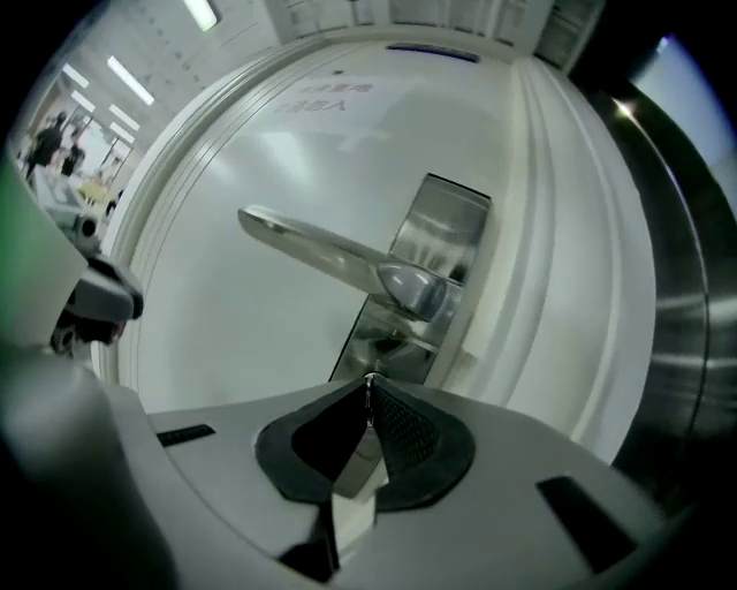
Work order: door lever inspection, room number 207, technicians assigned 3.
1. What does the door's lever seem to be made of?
Shiny metal
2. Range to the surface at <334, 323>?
Approximately 0.149 meters
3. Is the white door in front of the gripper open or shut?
It looks shut
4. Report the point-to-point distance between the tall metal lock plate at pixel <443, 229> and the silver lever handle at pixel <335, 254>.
Approximately 0.107 meters
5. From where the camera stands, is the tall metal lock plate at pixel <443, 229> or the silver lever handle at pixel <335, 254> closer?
The silver lever handle
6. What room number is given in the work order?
207
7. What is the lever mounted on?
The lever is mounted on a rectangular plate on the white door.
